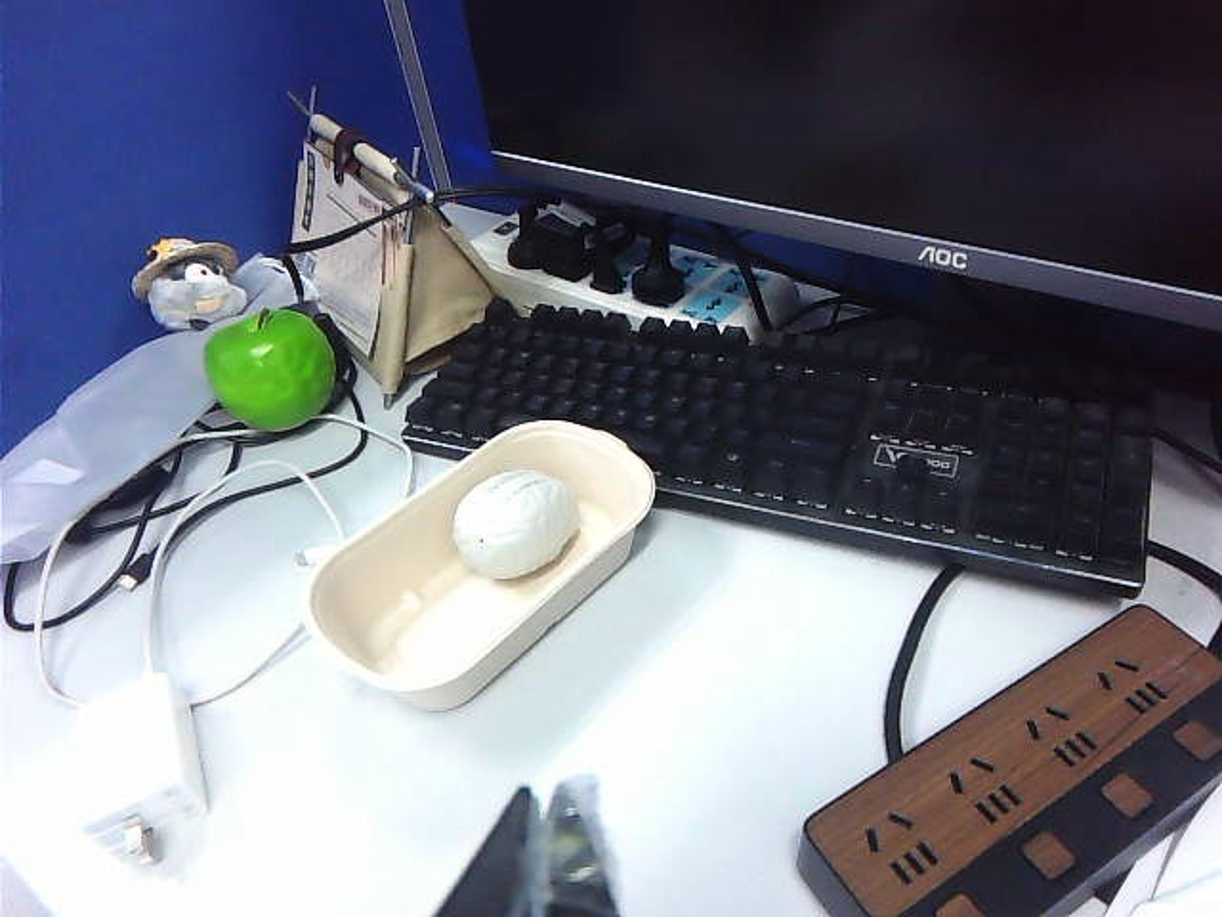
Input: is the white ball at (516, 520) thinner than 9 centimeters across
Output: yes
